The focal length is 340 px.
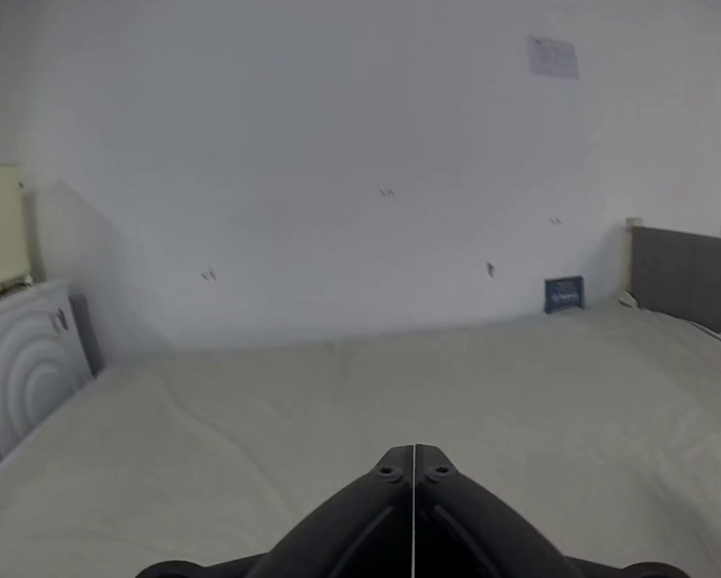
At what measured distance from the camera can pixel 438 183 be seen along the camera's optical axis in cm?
109.3

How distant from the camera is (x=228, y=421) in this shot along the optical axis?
692mm

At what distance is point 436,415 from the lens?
644 millimetres

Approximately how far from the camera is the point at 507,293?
3.840 ft

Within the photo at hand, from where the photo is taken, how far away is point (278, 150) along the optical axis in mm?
1067

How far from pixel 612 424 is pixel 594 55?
1382 mm

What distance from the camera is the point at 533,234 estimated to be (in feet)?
3.699

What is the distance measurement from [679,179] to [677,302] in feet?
2.459

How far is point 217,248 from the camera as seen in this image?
3.722 ft

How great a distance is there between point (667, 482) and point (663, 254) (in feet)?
2.896

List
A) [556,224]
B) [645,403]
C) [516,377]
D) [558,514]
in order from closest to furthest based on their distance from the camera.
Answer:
[558,514] < [645,403] < [516,377] < [556,224]

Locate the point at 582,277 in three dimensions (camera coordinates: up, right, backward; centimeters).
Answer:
(5.1, 86.0, -115.8)

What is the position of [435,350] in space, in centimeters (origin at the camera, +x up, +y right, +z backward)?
(-17.5, 21.1, -95.2)

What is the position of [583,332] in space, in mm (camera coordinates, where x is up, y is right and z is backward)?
(-131, 672, -893)

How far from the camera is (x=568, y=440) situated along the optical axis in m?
0.487

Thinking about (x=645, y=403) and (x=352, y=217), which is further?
(x=352, y=217)

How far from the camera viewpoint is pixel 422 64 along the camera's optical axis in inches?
39.40

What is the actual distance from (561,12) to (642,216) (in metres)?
0.929

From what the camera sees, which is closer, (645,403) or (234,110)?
(645,403)

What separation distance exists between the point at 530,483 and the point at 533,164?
1053mm

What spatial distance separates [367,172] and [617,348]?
3.031ft

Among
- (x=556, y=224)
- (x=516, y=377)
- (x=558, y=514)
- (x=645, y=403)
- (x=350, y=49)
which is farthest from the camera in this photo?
(x=556, y=224)

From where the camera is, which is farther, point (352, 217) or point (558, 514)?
point (352, 217)
